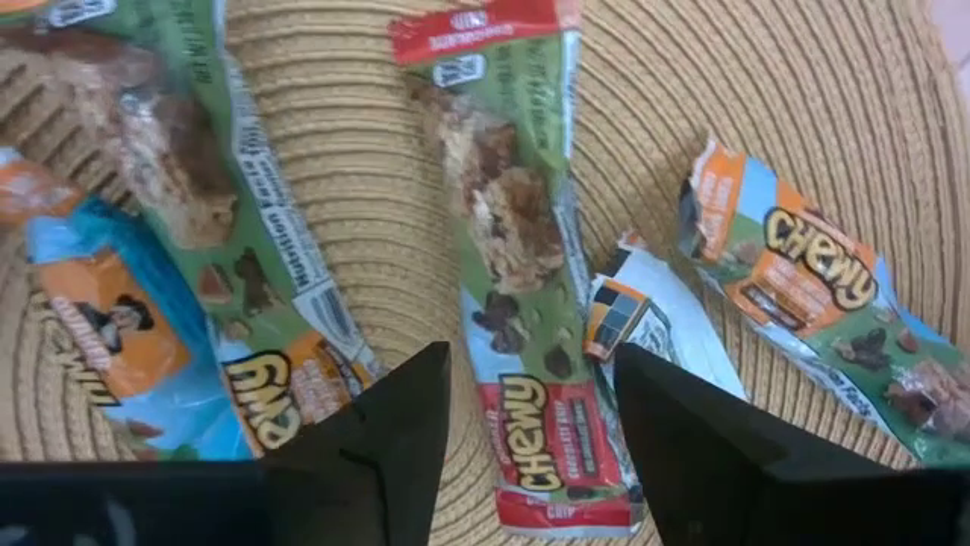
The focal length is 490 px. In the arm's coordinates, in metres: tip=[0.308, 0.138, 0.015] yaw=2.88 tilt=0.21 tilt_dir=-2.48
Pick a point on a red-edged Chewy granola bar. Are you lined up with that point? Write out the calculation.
Red-edged Chewy granola bar: pixel (516, 260)
Going straight down, the gripper lands at: (528, 349)
Error right in the picture ≈ -0.003 m
Error up in the picture ≈ 0.021 m
Picture right, in the arm's axes = (cos(yaw), sin(yaw)) = (cos(2.88), sin(2.88)) = (-0.966, 0.259)
Picture up, in the arm's axes = (-sin(yaw), cos(yaw)) = (-0.259, -0.966)
Move = error right × picture right + error up × picture up = -0.003 × (-0.966, 0.259) + 0.021 × (-0.259, -0.966) = (-0.003, -0.021) m
Target = tip + move = (0.308, 0.138) + (-0.003, -0.021) = (0.305, 0.117) m
Distance to move = √((-0.003)² + (-0.021)²) = 0.021 m
Lined up (within 0.02 m)? 0.021 ≥ 0.02, so no
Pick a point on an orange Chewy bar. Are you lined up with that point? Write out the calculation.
Orange Chewy bar: pixel (802, 288)
Going straight down, the gripper lands at: (528, 349)
Error right in the picture ≈ 0.072 m
Error up in the picture ≈ 0.012 m
Picture right, in the arm's axes = (cos(yaw), sin(yaw)) = (cos(2.88), sin(2.88)) = (-0.966, 0.259)
Picture up, in the arm's axes = (-sin(yaw), cos(yaw)) = (-0.259, -0.966)
Move = error right × picture right + error up × picture up = 0.072 × (-0.966, 0.259) + 0.012 × (-0.259, -0.966) = (-0.073, 0.007) m
Target = tip + move = (0.308, 0.138) + (-0.073, 0.007) = (0.235, 0.145) m
Distance to move = √((-0.073)² + 0.007²) = 0.073 m
Lined up (within 0.02 m)? 0.073 ≥ 0.02, so no
